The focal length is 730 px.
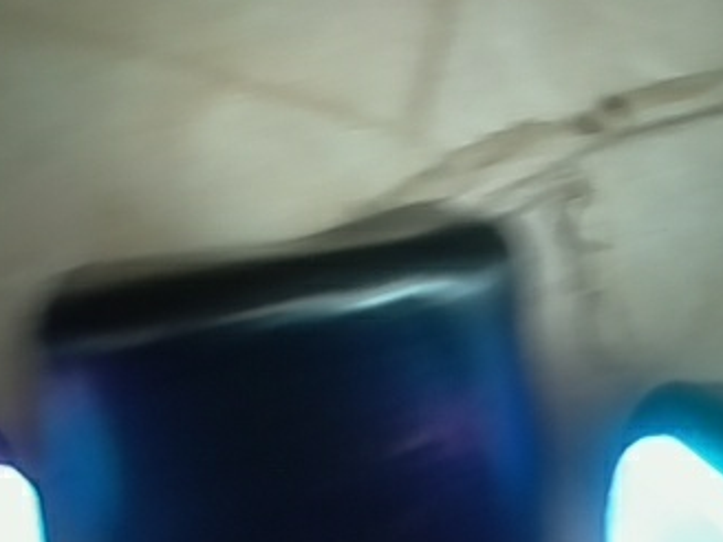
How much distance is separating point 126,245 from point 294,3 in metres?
0.036

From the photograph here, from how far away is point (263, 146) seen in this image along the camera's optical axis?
0.288ft

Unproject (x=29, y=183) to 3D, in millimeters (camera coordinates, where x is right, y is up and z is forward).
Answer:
(-40, 10, 84)

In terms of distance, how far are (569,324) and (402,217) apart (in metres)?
0.024

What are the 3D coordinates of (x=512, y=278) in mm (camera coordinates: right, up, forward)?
(18, -1, 89)

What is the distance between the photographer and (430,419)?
85mm

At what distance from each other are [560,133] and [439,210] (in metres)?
0.018

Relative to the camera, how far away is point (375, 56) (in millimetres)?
89

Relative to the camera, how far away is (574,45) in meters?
0.092

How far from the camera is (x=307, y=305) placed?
81 mm

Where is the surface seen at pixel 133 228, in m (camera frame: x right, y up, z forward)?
(-0.027, 0.005, 0.086)

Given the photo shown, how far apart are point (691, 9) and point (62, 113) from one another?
8.1 cm

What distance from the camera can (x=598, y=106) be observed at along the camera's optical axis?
92 mm

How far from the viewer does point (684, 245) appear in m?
0.094

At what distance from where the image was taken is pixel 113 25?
8.5 centimetres

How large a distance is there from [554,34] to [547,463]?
0.174ft

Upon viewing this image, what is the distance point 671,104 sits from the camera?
94mm

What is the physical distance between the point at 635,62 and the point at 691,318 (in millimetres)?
33
